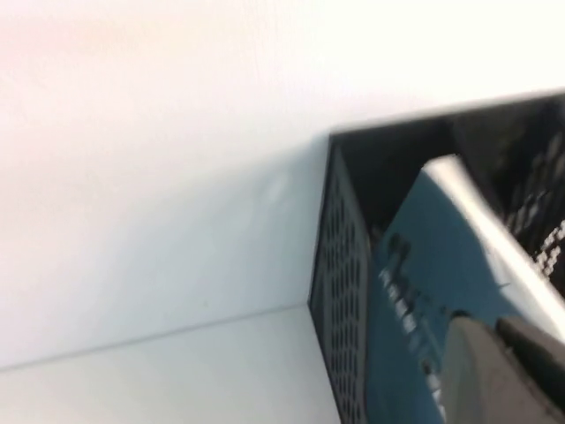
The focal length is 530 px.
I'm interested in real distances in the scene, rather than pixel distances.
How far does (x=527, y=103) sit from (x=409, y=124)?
10.3 centimetres

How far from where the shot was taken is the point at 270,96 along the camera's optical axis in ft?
1.190

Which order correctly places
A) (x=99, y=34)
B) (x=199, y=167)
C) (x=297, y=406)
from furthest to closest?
(x=297, y=406) > (x=199, y=167) > (x=99, y=34)

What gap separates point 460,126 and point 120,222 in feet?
0.919

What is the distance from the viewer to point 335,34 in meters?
0.336

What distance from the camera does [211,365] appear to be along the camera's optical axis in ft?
1.936

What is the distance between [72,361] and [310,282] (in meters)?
0.274

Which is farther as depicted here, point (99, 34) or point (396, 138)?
point (396, 138)

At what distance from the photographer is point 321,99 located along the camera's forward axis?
1.237 feet

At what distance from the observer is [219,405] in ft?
1.855

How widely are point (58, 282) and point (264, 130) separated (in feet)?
0.776

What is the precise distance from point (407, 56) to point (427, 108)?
0.190 feet

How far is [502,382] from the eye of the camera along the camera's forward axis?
0.083m

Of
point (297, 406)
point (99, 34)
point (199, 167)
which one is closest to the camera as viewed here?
point (99, 34)

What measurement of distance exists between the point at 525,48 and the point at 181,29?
9.68 inches

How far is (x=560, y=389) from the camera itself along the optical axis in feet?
0.283

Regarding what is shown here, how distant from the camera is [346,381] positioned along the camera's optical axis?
19.84 inches

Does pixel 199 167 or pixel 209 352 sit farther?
pixel 209 352

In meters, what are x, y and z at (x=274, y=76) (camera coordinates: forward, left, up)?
(0.350, 0.003, 0.094)

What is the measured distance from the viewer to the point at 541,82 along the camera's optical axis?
421 mm

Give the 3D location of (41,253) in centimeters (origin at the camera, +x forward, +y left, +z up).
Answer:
(43.5, 19.3, -2.8)

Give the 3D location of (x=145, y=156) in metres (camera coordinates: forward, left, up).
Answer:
(0.378, 0.095, 0.044)
